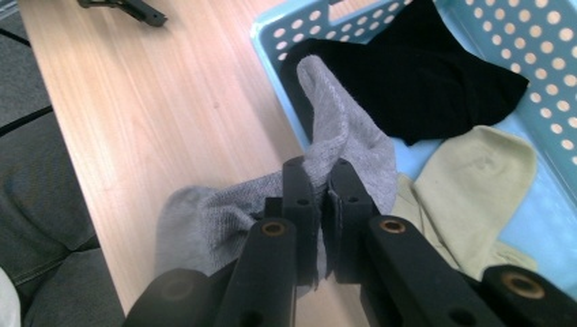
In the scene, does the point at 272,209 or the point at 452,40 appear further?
the point at 452,40

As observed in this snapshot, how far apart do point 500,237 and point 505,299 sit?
0.245m

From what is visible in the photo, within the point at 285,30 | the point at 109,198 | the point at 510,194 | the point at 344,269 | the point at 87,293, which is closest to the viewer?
the point at 344,269

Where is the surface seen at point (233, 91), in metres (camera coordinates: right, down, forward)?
(-0.053, -0.069, 0.288)

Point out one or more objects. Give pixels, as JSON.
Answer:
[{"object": "grey sock", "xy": [340, 145]}]

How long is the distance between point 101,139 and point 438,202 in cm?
31.3

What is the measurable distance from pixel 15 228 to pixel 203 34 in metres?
0.329

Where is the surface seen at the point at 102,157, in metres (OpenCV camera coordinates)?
(-0.178, -0.006, 0.282)

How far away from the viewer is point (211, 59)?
296mm

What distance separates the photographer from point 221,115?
0.284 m

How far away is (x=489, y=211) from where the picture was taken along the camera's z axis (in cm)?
24.6

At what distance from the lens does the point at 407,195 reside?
251mm

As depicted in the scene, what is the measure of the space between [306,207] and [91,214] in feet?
0.896

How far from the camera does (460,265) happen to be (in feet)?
0.764

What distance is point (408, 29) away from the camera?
268 mm

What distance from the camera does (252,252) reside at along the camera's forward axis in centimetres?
6.3

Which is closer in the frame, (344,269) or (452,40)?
(344,269)

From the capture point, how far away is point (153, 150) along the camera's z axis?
0.281 m
